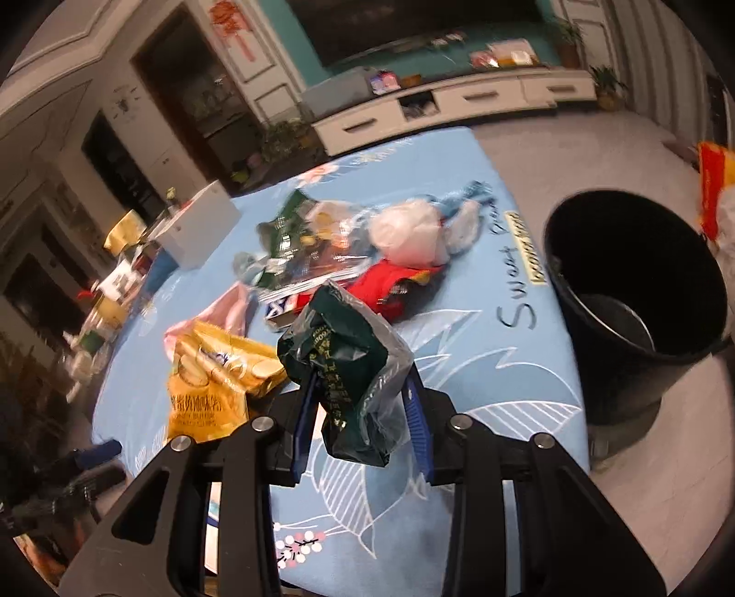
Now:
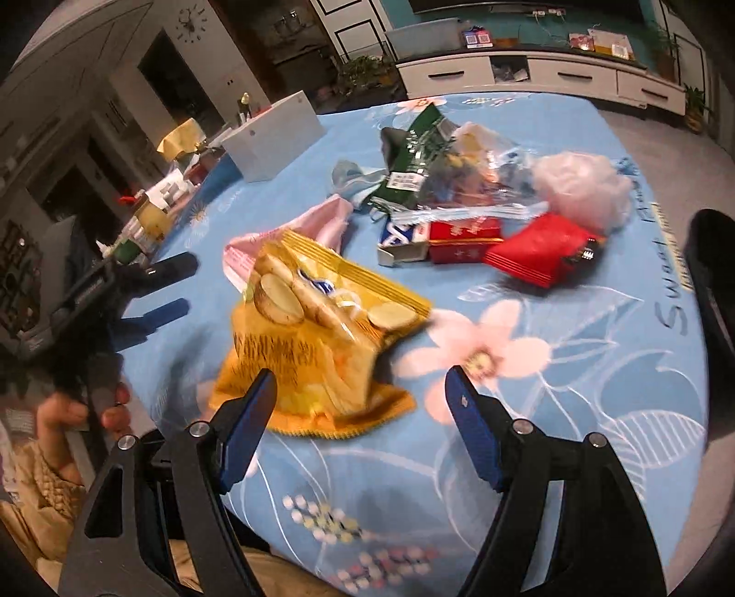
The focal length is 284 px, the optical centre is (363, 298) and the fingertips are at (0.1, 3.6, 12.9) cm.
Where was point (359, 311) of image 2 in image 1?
[246, 369]
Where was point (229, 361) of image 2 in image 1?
[171, 414]
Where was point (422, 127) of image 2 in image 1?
[288, 214]
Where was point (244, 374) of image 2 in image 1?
[181, 421]
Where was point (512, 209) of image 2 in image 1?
[347, 271]
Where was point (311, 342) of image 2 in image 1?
[217, 395]
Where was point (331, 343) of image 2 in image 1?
[225, 393]
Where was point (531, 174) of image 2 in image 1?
[369, 233]
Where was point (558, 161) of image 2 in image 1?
[379, 220]
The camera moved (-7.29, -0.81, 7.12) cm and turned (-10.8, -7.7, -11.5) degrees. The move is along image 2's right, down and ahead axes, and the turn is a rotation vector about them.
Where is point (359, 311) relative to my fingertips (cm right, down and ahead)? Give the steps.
In image 1: (246, 369)
Lens distortion: too large to triangulate
Depth by eye: about 17.1 cm
Right of the camera = (x - centre x) * depth / focal length = (359 - 363) * 17.1 / 284 = -0.2 cm
Down from the camera = (y - centre y) * depth / focal length = (311 - 298) * 17.1 / 284 = 0.8 cm
From the fingertips = (right, down, depth) - fingertips = (-0.2, 0.8, 17.1) - (0.1, 3.6, 12.9) = (-0.3, -2.8, 4.2) cm
Between the fingers? no
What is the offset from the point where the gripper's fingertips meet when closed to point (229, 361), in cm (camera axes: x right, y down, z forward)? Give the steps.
In image 1: (171, 414)
Lens distortion: too large to triangulate
Depth by eye: about 15.4 cm
Right of the camera: about -8.0 cm
Down from the camera: about 3.7 cm
From the fingertips = (right, down, depth) - fingertips = (-8.0, 3.7, 15.4) - (0.1, 3.6, 12.9) = (-8.1, 0.1, 2.5) cm
Between the fingers? no
